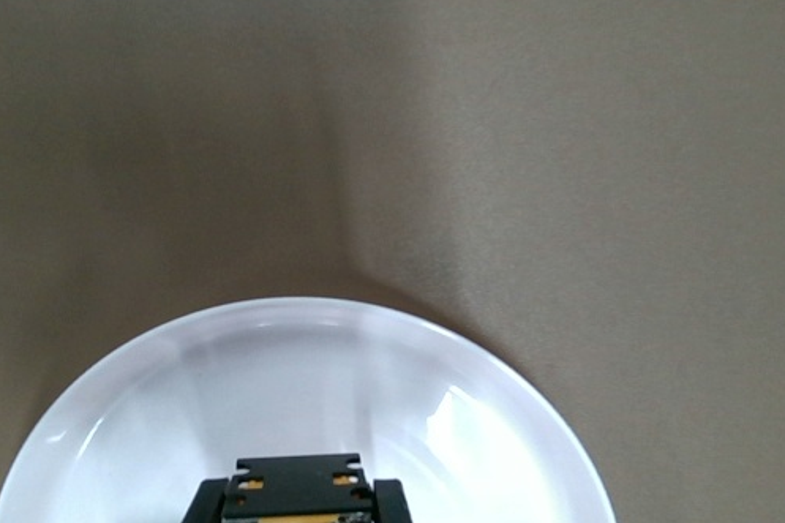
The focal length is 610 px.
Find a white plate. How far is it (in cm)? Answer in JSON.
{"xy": [262, 376], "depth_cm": 17.4}
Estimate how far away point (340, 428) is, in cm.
17.7
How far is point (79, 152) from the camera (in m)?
0.17
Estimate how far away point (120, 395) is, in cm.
17.3
